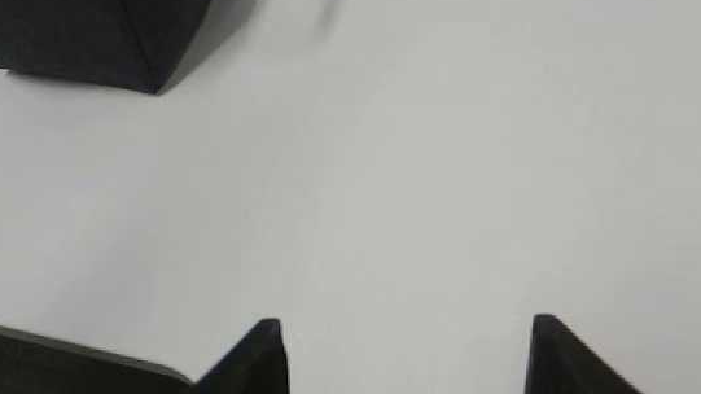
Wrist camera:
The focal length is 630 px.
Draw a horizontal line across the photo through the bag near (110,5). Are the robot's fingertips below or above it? Below
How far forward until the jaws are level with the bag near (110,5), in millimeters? Approximately 312 millimeters
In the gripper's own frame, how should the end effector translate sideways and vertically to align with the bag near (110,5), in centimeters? Left: 17.1 centimeters; up: 3.5 centimeters
